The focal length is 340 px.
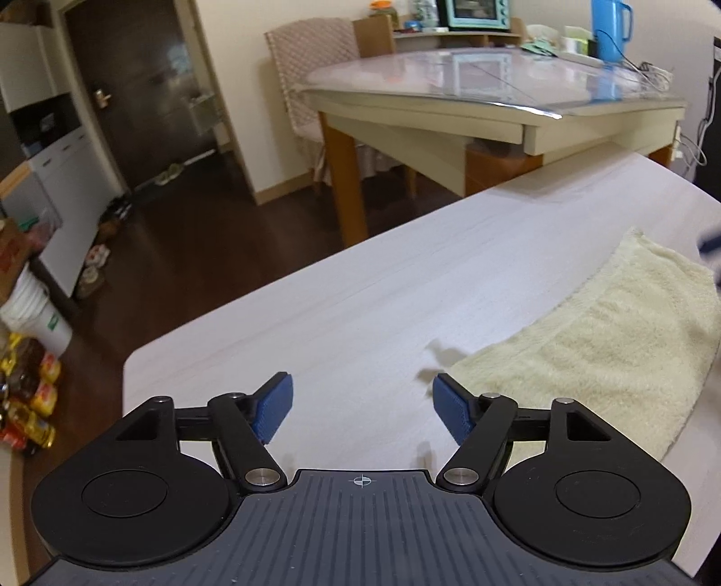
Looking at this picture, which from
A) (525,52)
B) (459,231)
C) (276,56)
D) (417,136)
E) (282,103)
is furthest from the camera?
(282,103)

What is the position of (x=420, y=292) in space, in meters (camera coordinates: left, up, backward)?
(-0.047, 0.004, -0.264)

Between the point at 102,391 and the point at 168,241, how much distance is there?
1.007 meters

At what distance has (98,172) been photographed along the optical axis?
2.067 metres

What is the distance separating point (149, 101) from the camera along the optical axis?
213.7 centimetres

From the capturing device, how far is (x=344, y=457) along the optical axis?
0.180 meters

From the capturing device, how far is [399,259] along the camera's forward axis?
297mm

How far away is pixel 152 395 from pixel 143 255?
1868mm

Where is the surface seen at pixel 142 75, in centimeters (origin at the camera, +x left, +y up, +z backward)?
(187.7, 189.7, -195.5)

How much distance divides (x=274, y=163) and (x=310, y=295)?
64.16 inches

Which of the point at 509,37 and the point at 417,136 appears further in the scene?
the point at 509,37

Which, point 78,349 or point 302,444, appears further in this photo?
point 78,349

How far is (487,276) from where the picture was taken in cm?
26.4

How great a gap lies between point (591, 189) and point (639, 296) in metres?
0.210

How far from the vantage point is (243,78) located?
51.47 inches

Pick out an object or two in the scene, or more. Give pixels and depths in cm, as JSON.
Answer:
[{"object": "white wood-grain table", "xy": [383, 289], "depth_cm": 27.3}, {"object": "pale yellow terry-cloth towel", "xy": [600, 356], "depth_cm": 18.7}]

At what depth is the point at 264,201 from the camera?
1809 mm

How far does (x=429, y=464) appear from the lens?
0.170 m
